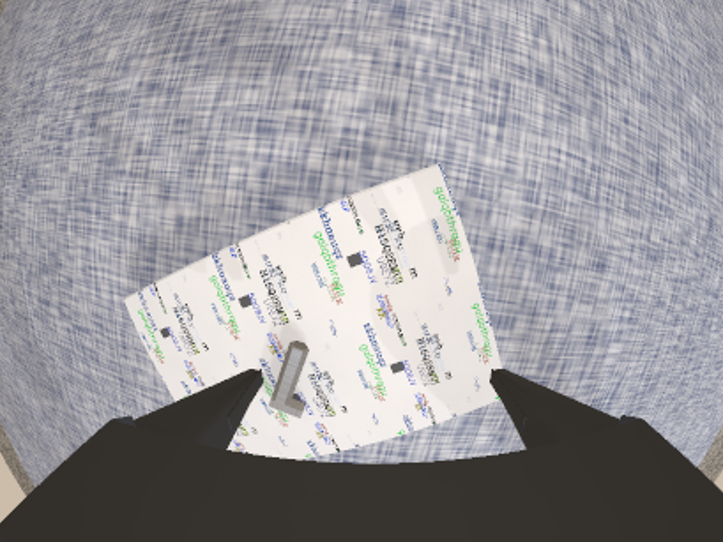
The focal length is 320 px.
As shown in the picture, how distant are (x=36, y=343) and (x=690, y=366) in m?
0.56

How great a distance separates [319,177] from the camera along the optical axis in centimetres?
13.9

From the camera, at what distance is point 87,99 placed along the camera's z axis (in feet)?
0.43

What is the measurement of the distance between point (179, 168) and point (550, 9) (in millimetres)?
225

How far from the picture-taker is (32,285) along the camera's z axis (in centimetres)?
15.7

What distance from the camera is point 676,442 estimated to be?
0.569ft

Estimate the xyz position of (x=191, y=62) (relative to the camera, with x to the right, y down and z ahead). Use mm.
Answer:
(-93, -111, 128)

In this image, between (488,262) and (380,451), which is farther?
(380,451)

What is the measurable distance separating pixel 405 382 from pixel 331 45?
0.17 metres

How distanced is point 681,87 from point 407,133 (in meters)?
0.22

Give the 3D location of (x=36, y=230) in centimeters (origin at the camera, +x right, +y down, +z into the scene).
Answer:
(-24.6, -2.9, 14.8)

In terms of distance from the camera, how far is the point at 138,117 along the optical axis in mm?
134

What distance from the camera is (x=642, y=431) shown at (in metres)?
0.03

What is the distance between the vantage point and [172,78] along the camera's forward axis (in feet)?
0.42

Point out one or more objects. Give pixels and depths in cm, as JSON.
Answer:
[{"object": "book", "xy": [352, 313], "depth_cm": 13.5}, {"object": "hex key", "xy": [289, 380], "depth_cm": 13.3}]

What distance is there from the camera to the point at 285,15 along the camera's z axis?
0.12 m

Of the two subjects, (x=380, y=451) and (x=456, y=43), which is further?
(x=380, y=451)
